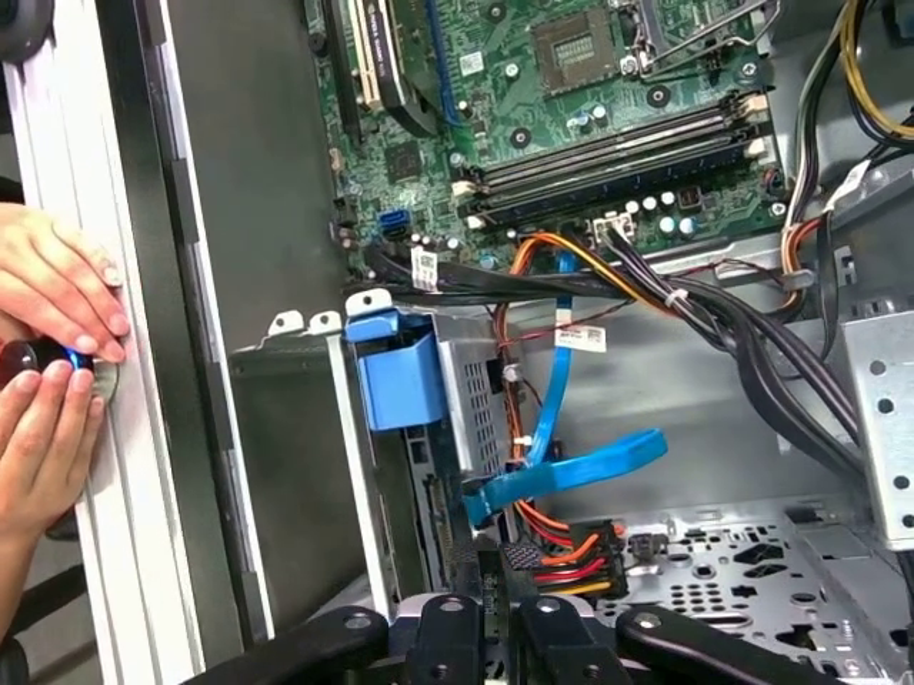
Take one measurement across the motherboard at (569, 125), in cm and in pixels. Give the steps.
Real size ≈ 25.0 cm
Edges: (328, 138), (769, 115)
Apparent size = sqrt((769 - 328)^2 + (138 - 115)^2) = 442 px
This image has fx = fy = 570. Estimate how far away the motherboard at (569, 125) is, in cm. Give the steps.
Depth = focal length * real size / apparent size = 570 * 25.0 / 442 = 32.2 cm
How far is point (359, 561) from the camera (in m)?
0.30
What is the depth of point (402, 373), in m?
0.19
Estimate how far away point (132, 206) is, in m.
0.21
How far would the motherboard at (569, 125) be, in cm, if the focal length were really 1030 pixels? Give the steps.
Depth = focal length * real size / apparent size = 1030 * 25.0 / 442 = 58.3 cm
